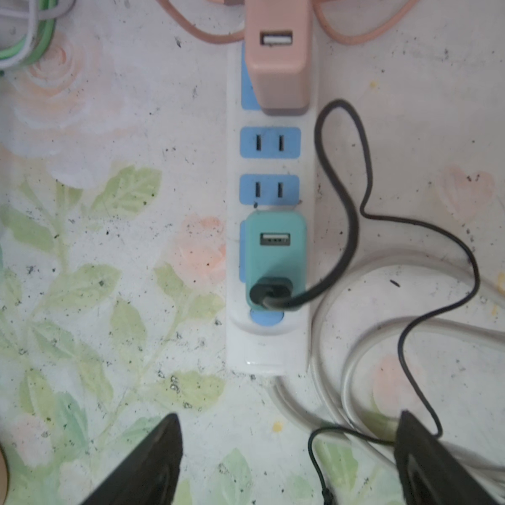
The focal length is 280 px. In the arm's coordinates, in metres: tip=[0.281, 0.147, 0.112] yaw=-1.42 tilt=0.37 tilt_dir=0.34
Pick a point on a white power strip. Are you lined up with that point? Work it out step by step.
White power strip: at (267, 349)
Spot straight below the gripper: (294, 345)
Offset right in the picture ≈ -0.016 m
Offset up in the picture ≈ -0.003 m
Picture right, in the arm's axes = (cos(yaw), sin(yaw)) = (cos(-1.42), sin(-1.42)) = (0.150, -0.989)
Picture up, in the arm's axes = (-sin(yaw), cos(yaw)) = (0.989, 0.150)
Move = offset right × picture right + offset up × picture up = -0.016 × (0.150, -0.989) + (-0.003) × (0.989, 0.150) = (-0.005, 0.015) m
New position = tip + move = (0.281, 0.147) + (-0.005, 0.015) = (0.276, 0.162) m
Length of the move = √((-0.005)² + 0.015²) = 0.016 m
Lined up (within 0.02 m)? 0.016 < 0.02, so yes
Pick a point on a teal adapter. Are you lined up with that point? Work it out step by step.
Teal adapter: at (275, 239)
Spot straight below the gripper: (294, 345)
Offset right in the picture ≈ -0.005 m
Offset up in the picture ≈ 0.058 m
Picture right, in the arm's axes = (cos(yaw), sin(yaw)) = (cos(-1.42), sin(-1.42)) = (0.150, -0.989)
Picture up, in the arm's axes = (-sin(yaw), cos(yaw)) = (0.989, 0.150)
Move = offset right × picture right + offset up × picture up = -0.005 × (0.150, -0.989) + 0.058 × (0.989, 0.150) = (0.057, 0.014) m
New position = tip + move = (0.281, 0.147) + (0.057, 0.014) = (0.338, 0.161) m
Length of the move = √(0.057² + 0.014²) = 0.059 m
Lined up (within 0.02 m)? 0.059 ≥ 0.02, so no
